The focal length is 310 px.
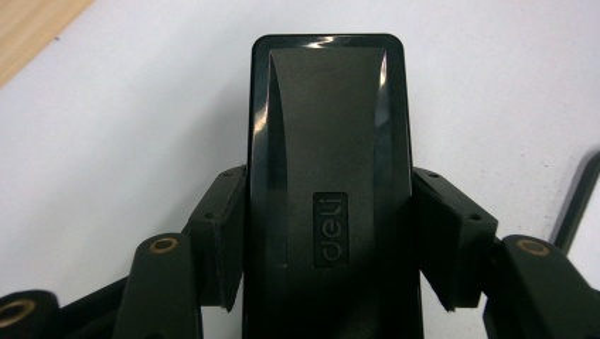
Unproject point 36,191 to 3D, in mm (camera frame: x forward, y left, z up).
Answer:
(137, 119, -10)

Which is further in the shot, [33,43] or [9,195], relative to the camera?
[33,43]

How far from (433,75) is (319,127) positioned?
0.333 feet

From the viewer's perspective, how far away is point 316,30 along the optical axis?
16.1 cm

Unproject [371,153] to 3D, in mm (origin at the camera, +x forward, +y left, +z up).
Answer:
(82, -19, 4)

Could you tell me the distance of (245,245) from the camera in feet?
0.263

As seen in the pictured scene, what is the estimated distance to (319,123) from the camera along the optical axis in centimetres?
8.4

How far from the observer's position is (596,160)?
0.141m

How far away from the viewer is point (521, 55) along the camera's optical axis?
15.8 cm

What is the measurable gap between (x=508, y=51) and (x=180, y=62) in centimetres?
16.9

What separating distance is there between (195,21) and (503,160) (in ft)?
0.553

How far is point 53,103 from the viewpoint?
0.148 m

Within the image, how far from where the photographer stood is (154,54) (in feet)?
0.512

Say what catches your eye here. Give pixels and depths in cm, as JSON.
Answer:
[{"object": "white table", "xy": [142, 106], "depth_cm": 14.8}, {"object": "black block", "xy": [329, 141], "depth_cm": 8.3}]

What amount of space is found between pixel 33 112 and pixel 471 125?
212mm

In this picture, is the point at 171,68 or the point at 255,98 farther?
the point at 171,68

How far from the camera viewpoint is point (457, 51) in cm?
15.8

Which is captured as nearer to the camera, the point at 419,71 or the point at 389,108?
the point at 389,108
